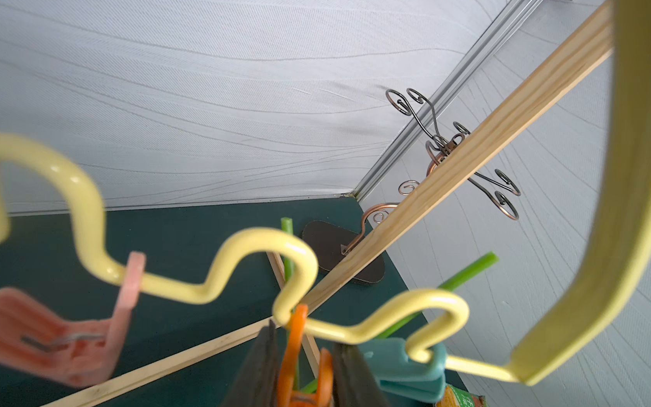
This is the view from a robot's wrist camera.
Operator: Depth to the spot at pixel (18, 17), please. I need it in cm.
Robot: Estimated at 21.4cm.
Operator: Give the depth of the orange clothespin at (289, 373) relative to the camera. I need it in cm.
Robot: 8.0cm from the camera.
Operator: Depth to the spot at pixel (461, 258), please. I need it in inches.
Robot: Approximately 23.7in.
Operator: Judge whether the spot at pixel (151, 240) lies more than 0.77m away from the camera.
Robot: No.
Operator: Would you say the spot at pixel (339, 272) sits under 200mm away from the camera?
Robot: No.
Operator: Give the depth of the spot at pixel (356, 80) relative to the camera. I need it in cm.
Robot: 45.5cm.
